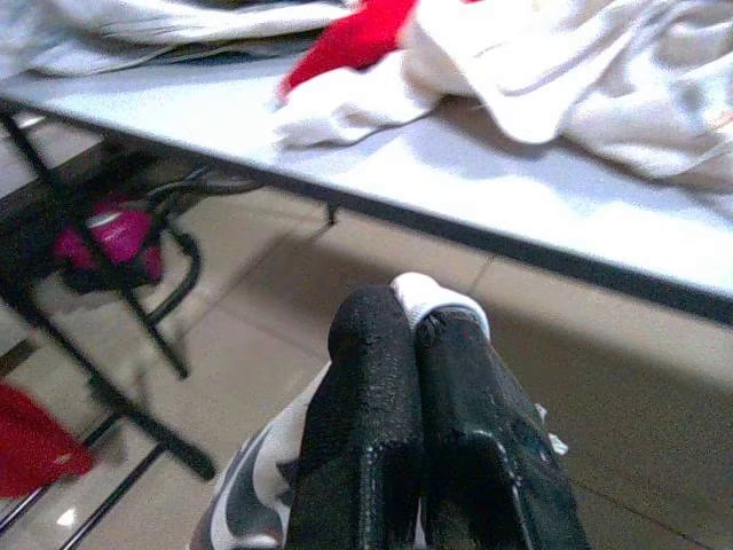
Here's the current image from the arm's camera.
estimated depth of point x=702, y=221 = 8 in
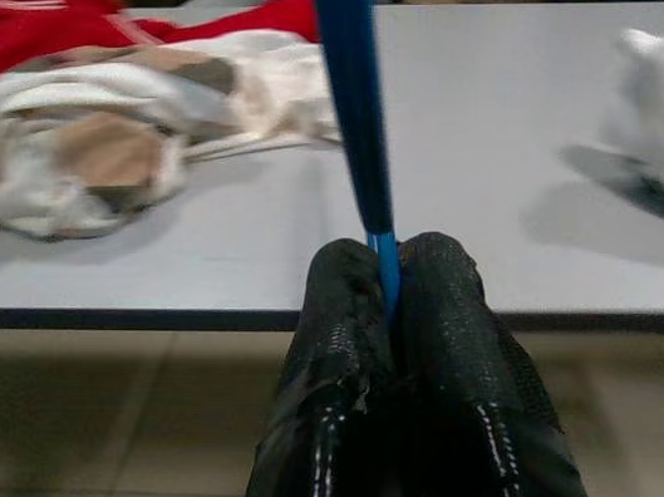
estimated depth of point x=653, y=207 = 12 in
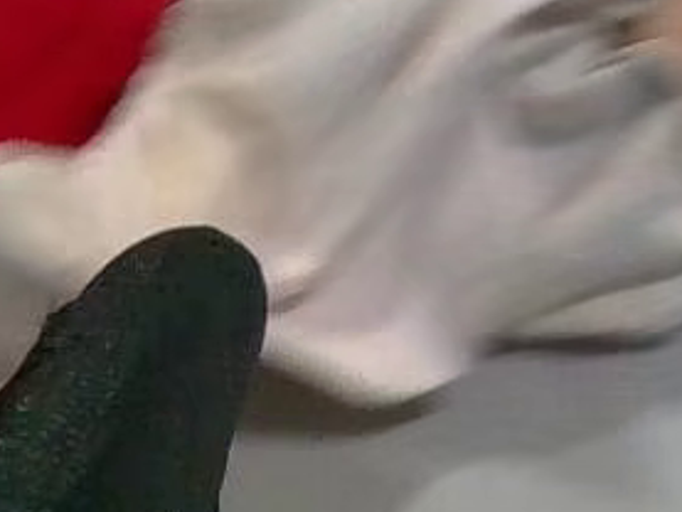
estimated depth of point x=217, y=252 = 4 in
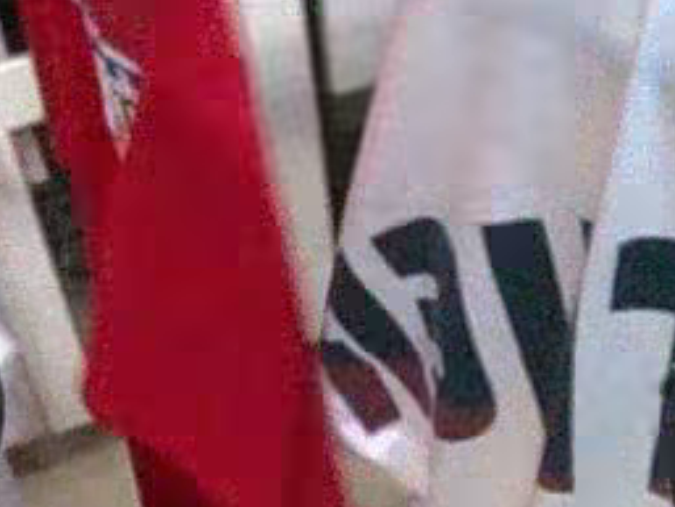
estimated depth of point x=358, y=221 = 18 in
